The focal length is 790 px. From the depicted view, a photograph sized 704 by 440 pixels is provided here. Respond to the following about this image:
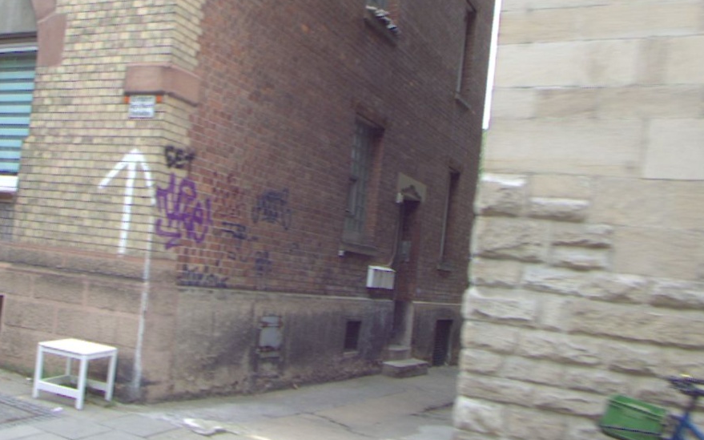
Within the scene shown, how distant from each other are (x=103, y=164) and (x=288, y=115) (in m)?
2.68

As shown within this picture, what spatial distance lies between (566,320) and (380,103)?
22.8 ft

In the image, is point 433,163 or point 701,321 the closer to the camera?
point 701,321

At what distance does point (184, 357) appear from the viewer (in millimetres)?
7656

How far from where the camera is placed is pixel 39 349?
24.5 feet

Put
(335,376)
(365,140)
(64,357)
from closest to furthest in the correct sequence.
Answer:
(64,357)
(335,376)
(365,140)

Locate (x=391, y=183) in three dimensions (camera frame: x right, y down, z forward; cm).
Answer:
(57, -55, 1277)

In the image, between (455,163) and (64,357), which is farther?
(455,163)

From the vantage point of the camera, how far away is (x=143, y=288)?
7084mm

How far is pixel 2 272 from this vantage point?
7769 mm

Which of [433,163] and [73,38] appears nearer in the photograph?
[73,38]

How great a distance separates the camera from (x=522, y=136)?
5915mm

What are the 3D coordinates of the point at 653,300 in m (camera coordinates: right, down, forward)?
(1.93, 0.51, 5.47)

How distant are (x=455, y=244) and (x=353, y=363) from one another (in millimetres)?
5316

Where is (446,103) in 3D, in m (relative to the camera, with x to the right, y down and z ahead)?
(1.70, -2.07, 15.17)

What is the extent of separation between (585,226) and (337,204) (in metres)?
5.58

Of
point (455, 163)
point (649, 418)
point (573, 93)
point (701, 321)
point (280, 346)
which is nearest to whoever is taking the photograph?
point (649, 418)

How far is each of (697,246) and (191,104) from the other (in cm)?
452

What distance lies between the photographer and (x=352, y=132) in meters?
11.2

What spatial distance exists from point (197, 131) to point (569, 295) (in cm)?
390

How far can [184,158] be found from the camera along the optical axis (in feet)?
24.9

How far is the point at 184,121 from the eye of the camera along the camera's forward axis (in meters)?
7.52

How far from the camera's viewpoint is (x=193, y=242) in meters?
7.78
